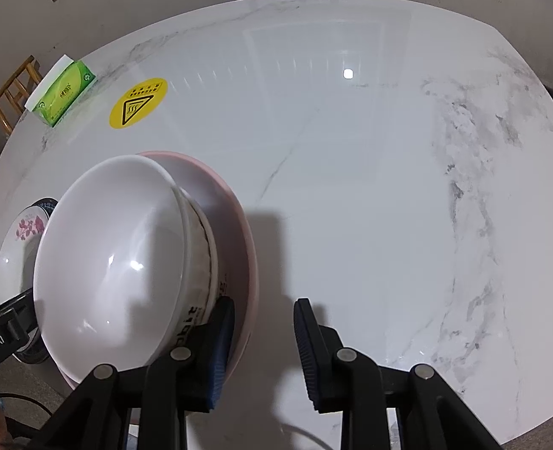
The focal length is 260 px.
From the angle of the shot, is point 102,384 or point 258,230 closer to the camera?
point 102,384

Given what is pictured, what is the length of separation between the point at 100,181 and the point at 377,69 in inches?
11.78

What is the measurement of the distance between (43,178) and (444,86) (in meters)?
0.58

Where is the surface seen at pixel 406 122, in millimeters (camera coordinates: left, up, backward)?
(-127, 101, -218)

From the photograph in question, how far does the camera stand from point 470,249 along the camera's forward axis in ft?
0.55

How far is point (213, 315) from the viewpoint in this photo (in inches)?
3.83

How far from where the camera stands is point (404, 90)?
234mm

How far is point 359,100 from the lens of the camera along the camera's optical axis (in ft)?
0.77

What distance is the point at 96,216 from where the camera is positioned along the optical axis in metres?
0.14

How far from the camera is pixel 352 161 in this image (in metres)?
0.21

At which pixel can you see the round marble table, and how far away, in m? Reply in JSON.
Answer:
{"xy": [373, 196], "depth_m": 0.196}

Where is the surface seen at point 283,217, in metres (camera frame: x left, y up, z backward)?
(-0.005, 0.006, -0.200)

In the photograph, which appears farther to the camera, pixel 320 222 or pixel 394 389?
pixel 320 222

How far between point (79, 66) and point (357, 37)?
0.49 metres

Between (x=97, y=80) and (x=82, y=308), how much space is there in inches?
18.58

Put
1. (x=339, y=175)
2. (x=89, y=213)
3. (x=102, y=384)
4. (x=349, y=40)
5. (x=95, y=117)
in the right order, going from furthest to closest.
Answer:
(x=95, y=117) → (x=349, y=40) → (x=339, y=175) → (x=89, y=213) → (x=102, y=384)

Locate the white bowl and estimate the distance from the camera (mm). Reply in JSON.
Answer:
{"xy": [110, 260], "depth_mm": 146}

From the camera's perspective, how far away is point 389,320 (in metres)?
0.16

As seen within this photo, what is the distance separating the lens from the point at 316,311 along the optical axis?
0.17 metres
